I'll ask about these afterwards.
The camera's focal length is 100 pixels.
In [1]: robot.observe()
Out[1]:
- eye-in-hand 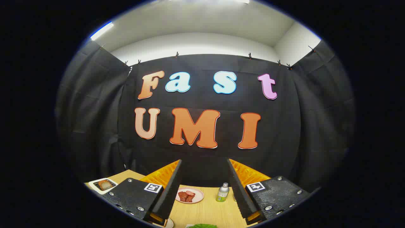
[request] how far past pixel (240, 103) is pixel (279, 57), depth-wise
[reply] 11.2cm
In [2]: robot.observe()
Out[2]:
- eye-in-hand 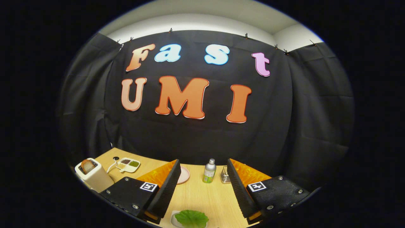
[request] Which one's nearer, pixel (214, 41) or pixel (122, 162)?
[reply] pixel (122, 162)
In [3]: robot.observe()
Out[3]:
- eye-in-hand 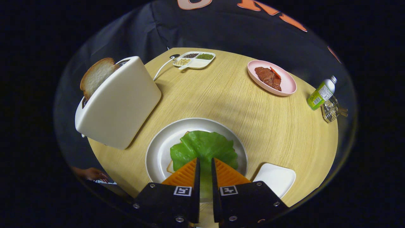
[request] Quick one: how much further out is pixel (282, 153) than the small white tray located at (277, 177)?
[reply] 3.2cm
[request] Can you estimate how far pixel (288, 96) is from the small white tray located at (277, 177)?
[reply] 28.9cm
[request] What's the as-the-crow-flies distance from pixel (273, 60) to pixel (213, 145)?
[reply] 57.9cm
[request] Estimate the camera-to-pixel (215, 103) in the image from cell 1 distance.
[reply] 76.0cm
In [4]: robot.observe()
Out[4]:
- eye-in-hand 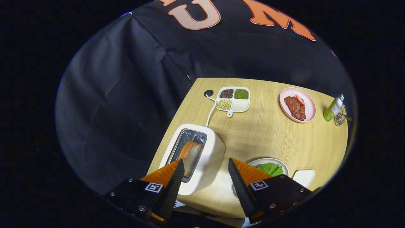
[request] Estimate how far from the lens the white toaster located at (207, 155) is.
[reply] 21.3cm
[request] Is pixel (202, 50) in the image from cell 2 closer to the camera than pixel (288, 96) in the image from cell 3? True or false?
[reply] false
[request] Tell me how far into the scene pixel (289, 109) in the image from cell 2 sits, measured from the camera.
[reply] 71.2cm
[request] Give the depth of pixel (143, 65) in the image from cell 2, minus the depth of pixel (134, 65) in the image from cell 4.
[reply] 10.8cm
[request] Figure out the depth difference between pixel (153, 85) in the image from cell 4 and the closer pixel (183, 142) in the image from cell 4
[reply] 48.8cm
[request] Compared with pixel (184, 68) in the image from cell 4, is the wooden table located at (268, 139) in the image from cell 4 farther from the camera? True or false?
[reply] false
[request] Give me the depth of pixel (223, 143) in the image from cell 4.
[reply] 34.4cm
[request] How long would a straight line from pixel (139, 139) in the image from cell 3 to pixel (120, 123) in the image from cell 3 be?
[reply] 7.9cm
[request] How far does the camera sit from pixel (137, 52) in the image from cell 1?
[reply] 112.0cm
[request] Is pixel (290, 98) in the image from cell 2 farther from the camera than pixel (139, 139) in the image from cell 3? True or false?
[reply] true
